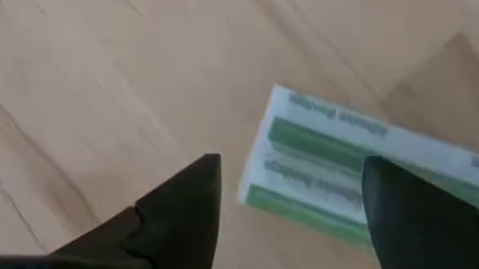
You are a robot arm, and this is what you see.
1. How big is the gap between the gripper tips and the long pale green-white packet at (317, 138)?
about 0.6 in
